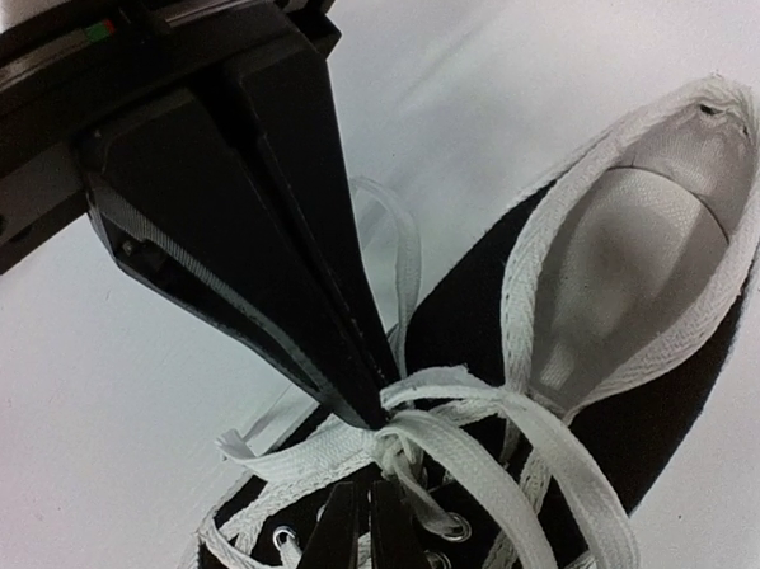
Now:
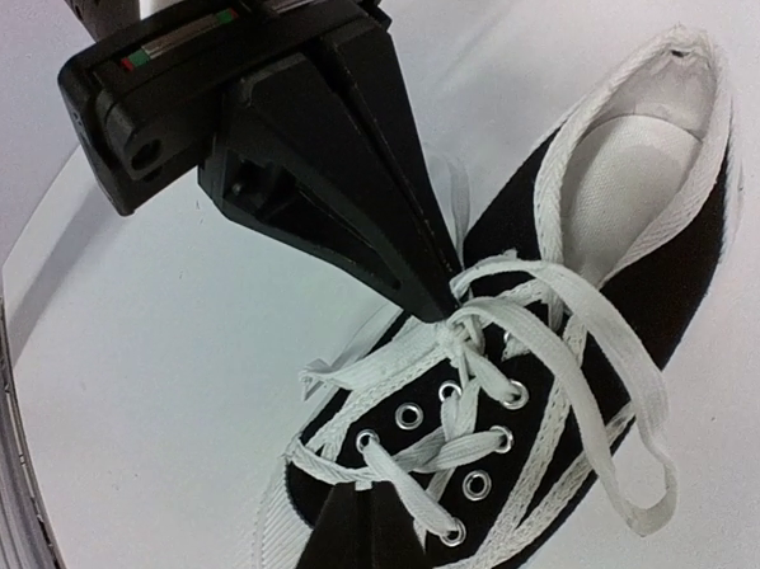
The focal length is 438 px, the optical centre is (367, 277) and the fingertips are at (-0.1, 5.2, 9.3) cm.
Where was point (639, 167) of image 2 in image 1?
[645, 238]
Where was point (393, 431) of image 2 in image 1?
[313, 533]
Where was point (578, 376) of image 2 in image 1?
[533, 525]
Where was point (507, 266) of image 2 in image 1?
[454, 391]
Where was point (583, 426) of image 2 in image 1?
out of view
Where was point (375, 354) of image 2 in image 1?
[292, 450]
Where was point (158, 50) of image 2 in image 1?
[0, 85]
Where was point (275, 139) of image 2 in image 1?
[143, 218]
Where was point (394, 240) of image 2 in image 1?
[309, 350]
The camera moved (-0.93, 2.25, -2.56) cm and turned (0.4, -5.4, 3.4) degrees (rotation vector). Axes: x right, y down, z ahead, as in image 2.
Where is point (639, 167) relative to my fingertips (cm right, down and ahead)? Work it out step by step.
In image 1: (645, 238)
Lens distortion: too large to triangulate
Depth by eye: about 13.0 cm
Right of the camera: about 9.6 cm
Down from the camera: about -3.9 cm
Offset = (right, down, depth) - fingertips = (9.6, -3.9, 13.0) - (-0.1, 5.2, 9.3) = (9.7, -9.1, 3.7) cm
Would closing now pinch that exact spot? no
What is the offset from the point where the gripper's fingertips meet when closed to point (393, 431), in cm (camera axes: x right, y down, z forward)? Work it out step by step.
In image 1: (313, 533)
Lens distortion: too large to triangulate
Depth by eye: about 13.0 cm
Right of the camera: about 0.8 cm
Down from the camera: about 4.8 cm
Offset = (right, down, depth) - fingertips = (0.8, 4.8, 13.0) - (-0.1, 5.2, 9.3) = (0.9, -0.4, 3.7) cm
Would closing now pinch that exact spot? no
